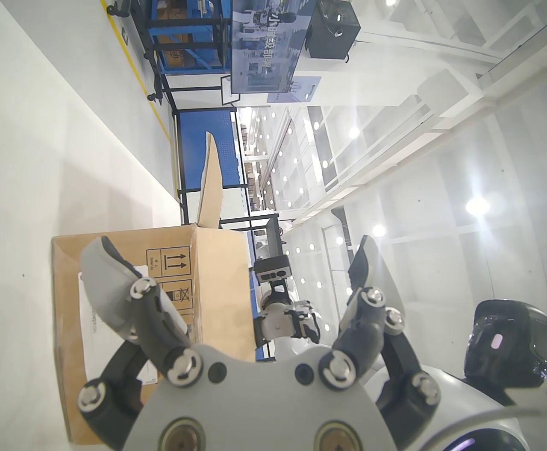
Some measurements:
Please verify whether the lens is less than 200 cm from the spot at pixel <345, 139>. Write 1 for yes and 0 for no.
0

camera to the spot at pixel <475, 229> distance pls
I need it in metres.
About 3.624 m.

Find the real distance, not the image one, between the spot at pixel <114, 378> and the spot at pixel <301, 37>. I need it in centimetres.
About 295.0 cm.

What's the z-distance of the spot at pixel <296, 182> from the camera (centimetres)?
About 594.2 cm.

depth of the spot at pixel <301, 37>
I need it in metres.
About 2.081 m.

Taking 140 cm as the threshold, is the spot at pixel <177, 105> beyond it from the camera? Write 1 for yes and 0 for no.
1

